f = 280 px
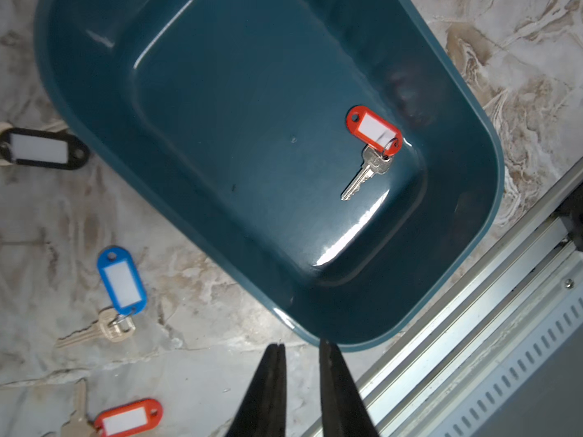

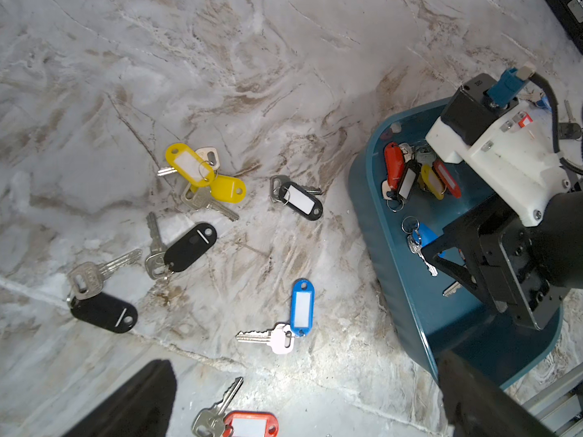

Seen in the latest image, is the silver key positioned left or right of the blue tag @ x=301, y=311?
left
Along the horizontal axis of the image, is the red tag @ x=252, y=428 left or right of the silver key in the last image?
right
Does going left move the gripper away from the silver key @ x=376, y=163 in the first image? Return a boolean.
true
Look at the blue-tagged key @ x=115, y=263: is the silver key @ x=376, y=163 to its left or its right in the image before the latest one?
right
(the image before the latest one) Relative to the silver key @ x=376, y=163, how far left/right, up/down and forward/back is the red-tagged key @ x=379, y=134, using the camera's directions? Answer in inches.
right: 0.0 inches, up: 0.8 inches and back: 0.2 inches
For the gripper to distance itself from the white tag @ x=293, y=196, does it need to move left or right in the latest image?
right
